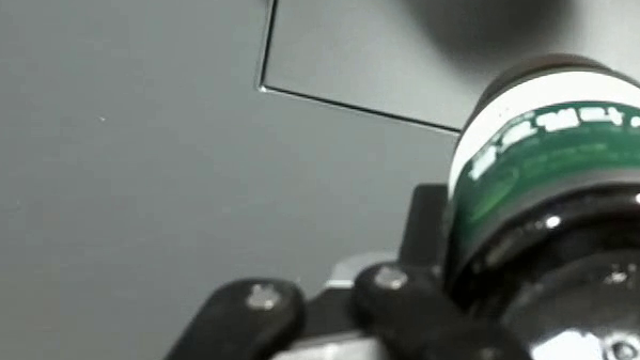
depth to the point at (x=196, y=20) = 37.8 centimetres
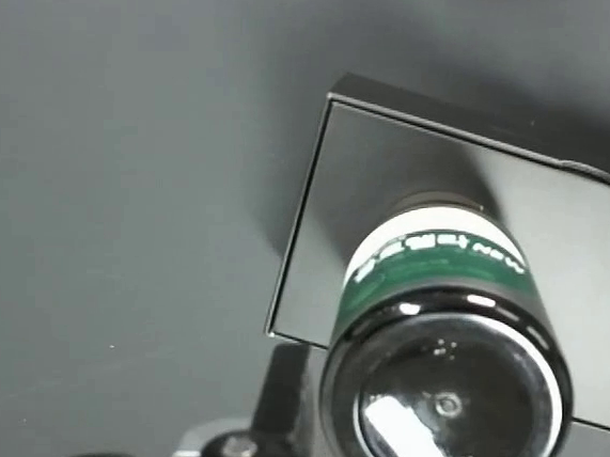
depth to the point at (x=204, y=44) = 36.7 centimetres
